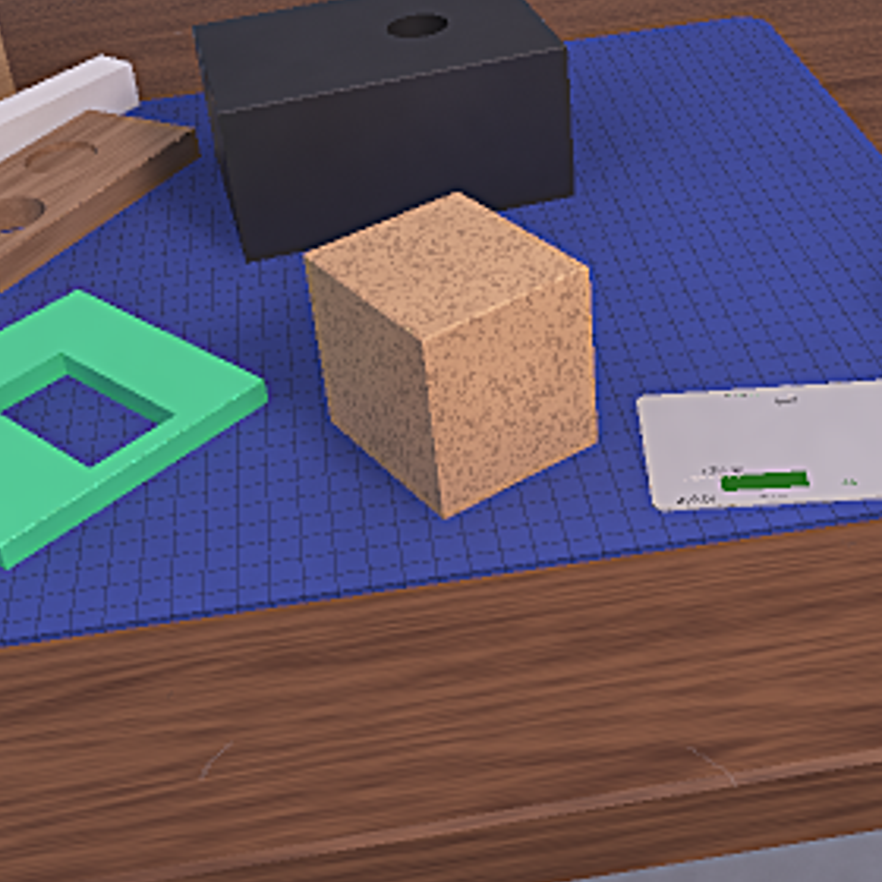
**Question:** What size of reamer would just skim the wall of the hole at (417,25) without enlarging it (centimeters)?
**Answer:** ~2.4 cm

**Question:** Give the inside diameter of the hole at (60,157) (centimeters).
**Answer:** ~3.0 cm

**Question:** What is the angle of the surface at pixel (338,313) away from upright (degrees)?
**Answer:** ~0 degrees

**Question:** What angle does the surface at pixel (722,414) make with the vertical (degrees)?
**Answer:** ~90 degrees

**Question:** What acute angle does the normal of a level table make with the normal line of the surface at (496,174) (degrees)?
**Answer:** ~90 degrees

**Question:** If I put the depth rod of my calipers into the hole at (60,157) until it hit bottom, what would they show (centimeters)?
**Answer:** ~0.4 cm

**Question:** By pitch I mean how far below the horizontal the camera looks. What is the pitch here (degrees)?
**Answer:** ~36 degrees

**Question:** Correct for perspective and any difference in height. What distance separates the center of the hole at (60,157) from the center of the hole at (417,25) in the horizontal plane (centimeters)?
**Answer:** ~15.3 cm

